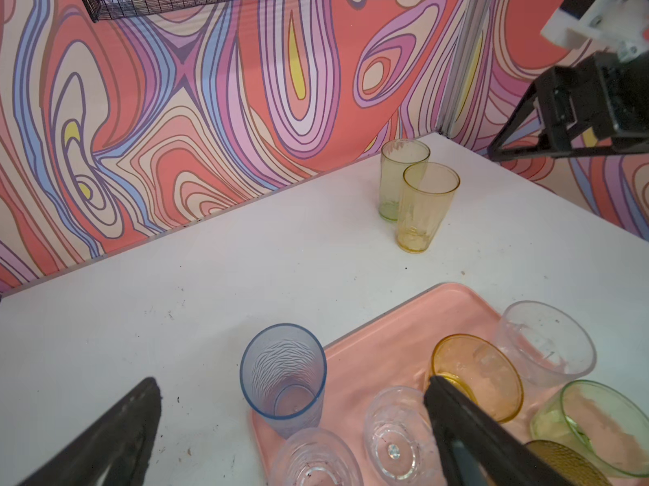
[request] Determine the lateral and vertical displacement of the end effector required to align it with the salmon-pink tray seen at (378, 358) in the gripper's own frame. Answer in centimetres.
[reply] Right by 12.3 centimeters, down by 22.9 centimeters
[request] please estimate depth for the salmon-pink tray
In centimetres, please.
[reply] Roughly 38.9 centimeters
